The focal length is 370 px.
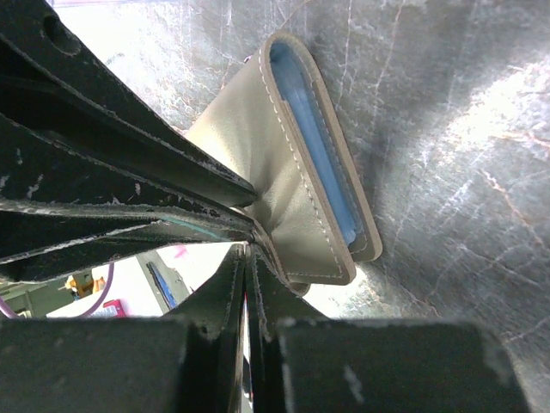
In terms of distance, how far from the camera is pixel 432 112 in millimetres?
90

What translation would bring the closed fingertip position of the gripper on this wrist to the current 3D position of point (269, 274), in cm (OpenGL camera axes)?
(1.0, -0.2, 4.1)

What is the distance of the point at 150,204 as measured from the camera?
94 mm

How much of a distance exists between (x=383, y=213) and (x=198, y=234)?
0.058 metres

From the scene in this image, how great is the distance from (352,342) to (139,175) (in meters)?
0.078

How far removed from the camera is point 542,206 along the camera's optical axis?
0.255 feet

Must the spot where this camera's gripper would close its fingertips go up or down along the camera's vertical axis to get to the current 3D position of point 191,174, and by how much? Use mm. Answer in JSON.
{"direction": "up", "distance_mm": 28}

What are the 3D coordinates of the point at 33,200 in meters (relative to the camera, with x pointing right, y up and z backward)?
(-0.047, 0.001, -0.069)

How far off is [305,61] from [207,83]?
0.076 metres

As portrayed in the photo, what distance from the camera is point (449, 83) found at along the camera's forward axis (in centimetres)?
8.5

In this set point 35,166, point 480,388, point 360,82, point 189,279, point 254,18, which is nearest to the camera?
point 480,388

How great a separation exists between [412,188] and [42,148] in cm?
8.9

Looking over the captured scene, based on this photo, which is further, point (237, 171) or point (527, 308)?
point (237, 171)

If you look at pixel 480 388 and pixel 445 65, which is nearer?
pixel 480 388

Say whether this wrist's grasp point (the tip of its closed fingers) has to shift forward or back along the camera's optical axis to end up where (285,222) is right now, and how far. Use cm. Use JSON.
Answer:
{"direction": "back", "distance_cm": 2.6}

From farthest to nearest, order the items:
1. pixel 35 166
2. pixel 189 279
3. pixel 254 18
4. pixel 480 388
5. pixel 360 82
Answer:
pixel 189 279 > pixel 254 18 > pixel 360 82 > pixel 35 166 > pixel 480 388

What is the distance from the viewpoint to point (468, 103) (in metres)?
0.083

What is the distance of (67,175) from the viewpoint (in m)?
0.076

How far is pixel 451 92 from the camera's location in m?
0.086

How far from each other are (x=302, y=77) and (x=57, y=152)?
0.072m

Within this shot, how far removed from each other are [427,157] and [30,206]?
90 mm

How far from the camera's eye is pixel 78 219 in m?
0.101

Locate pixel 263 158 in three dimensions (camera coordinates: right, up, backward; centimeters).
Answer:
(-0.4, 1.5, -12.1)

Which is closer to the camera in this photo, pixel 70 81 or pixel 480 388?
pixel 480 388

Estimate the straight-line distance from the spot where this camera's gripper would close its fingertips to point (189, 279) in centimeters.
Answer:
15.0

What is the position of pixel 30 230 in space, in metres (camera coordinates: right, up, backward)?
(-0.069, -0.007, -0.099)

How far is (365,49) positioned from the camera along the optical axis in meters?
0.100
